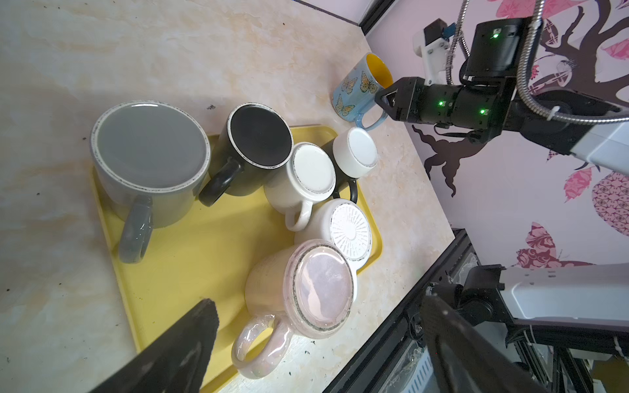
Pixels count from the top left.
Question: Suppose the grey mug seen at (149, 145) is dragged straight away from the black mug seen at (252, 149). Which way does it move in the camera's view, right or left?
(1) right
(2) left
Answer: (2) left

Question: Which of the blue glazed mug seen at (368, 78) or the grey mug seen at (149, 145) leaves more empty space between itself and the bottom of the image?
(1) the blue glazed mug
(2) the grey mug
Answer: (1) the blue glazed mug

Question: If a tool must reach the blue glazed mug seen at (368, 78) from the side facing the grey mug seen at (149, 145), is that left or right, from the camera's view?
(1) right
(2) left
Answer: (2) left

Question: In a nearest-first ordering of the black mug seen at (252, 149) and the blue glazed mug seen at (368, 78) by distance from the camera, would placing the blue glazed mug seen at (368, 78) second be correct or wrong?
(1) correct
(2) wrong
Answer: (1) correct

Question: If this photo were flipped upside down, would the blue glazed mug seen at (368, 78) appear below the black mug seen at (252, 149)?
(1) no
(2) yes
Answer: (2) yes

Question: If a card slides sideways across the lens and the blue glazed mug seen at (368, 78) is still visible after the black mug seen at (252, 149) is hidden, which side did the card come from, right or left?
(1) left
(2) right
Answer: (1) left

